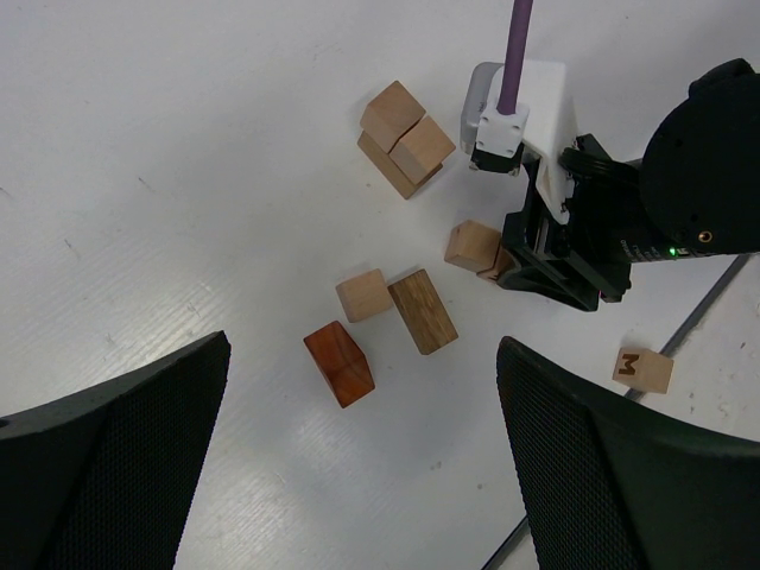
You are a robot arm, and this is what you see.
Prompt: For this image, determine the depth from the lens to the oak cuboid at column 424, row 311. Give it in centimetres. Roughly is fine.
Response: Its depth is about 35 centimetres.

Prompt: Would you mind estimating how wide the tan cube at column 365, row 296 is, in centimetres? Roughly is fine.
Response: My estimate is 3 centimetres.

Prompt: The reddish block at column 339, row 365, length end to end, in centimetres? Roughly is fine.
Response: 6 centimetres end to end.

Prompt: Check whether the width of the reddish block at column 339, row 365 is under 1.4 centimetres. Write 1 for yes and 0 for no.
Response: 0

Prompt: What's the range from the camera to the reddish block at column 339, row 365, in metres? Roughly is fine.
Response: Around 0.32 metres.

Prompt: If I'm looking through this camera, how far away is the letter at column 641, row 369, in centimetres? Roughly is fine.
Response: It's roughly 38 centimetres from the lens.

